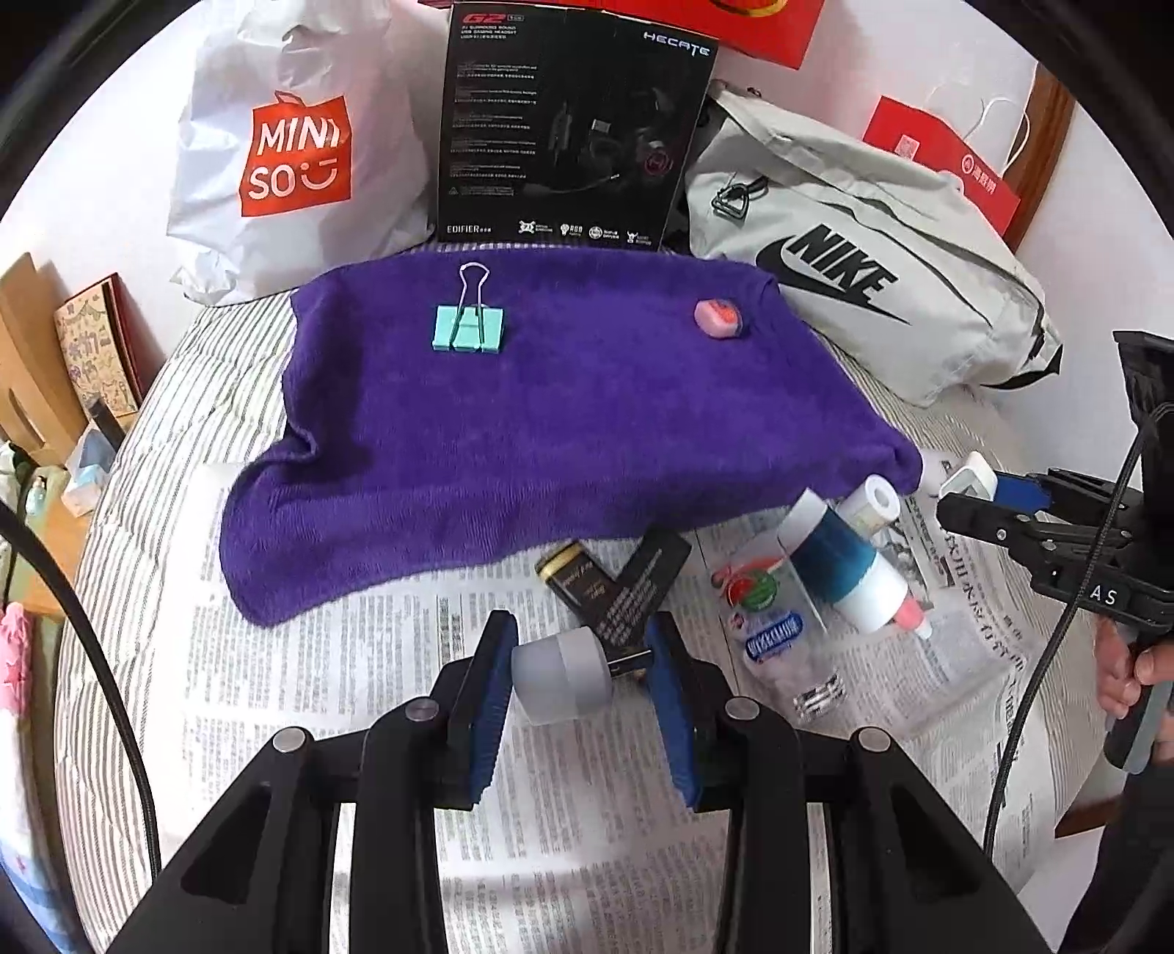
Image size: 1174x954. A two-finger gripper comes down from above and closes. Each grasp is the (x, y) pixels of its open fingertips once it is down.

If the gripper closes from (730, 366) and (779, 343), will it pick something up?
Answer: No

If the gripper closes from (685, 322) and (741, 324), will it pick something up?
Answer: Yes

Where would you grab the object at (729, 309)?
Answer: [[680, 310], [750, 340]]

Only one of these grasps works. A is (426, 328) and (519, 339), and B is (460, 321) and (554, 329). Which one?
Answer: A

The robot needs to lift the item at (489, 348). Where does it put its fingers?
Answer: [[424, 336], [512, 338]]

